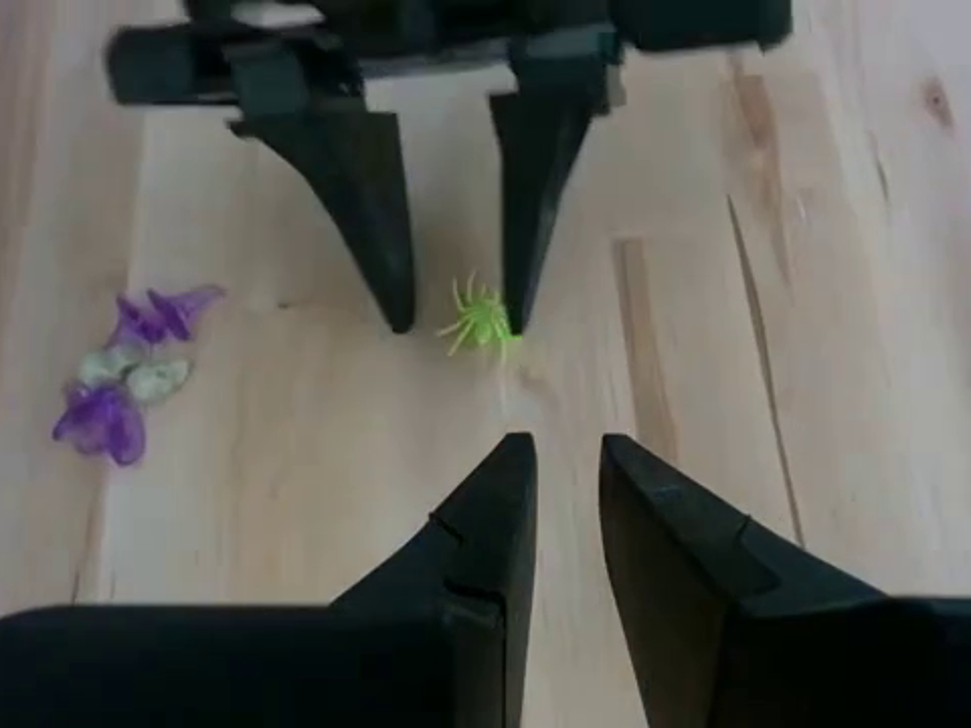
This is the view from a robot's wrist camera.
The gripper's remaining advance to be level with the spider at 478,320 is 4.7 in.
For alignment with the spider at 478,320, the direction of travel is left.
